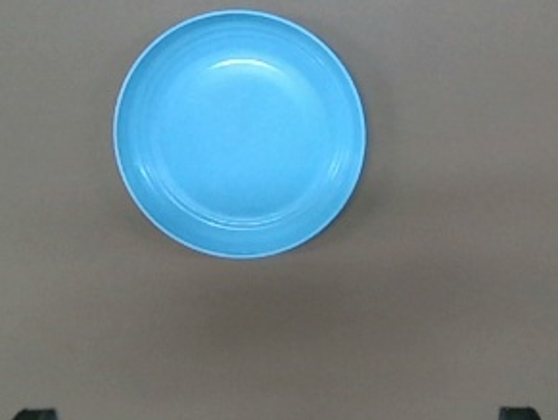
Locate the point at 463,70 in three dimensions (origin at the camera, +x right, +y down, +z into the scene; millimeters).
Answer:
(149, -113, 585)

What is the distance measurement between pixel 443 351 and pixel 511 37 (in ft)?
0.893

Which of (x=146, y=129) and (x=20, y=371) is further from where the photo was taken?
(x=20, y=371)

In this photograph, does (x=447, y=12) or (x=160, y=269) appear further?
(x=160, y=269)

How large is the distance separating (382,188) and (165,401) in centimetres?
26.6

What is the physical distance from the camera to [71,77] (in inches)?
23.88

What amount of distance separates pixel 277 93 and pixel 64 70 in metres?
0.174

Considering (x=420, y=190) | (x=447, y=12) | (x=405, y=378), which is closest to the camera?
(x=447, y=12)

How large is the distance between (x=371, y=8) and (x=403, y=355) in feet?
0.970

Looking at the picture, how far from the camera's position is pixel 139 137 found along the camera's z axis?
602 mm

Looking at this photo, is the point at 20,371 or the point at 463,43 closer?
the point at 463,43

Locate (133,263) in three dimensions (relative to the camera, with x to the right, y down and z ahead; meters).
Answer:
(-0.122, 0.044, 0.643)

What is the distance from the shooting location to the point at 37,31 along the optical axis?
0.599m

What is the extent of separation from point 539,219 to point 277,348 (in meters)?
0.248

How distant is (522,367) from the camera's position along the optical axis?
645 millimetres

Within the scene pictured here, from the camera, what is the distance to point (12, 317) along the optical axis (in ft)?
2.171

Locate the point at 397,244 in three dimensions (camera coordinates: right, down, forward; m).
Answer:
(0.100, 0.028, 0.624)

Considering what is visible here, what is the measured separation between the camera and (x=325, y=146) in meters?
0.599

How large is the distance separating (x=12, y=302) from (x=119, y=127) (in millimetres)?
187

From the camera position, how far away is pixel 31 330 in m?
0.664

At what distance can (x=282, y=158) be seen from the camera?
1.989 ft

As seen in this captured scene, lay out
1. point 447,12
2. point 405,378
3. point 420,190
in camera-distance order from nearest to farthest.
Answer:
1. point 447,12
2. point 420,190
3. point 405,378

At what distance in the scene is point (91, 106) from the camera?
612 mm
